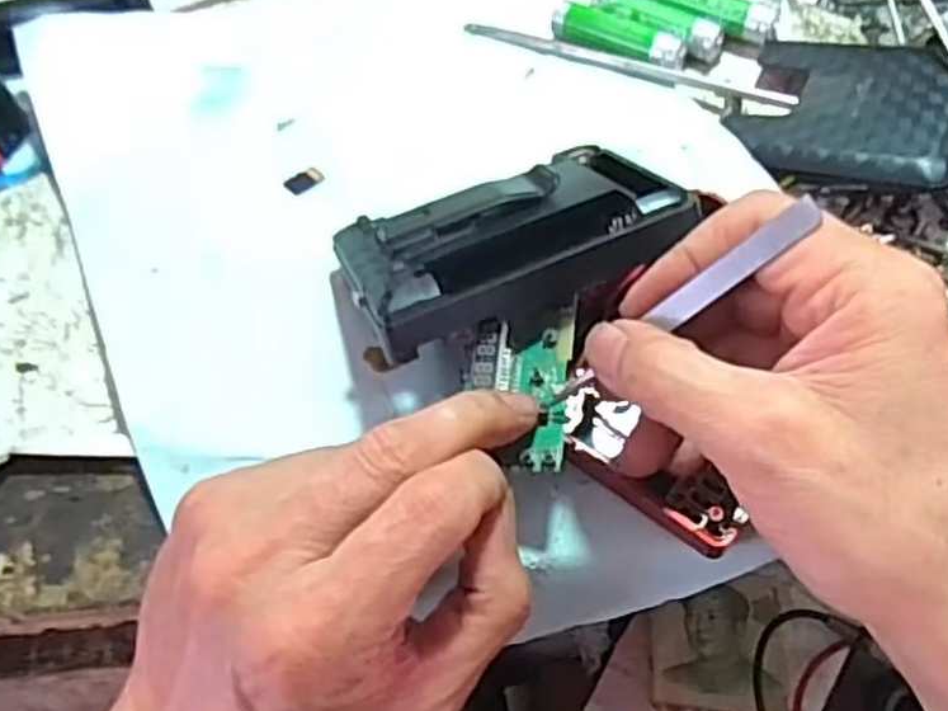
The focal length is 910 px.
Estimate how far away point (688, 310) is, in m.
0.261
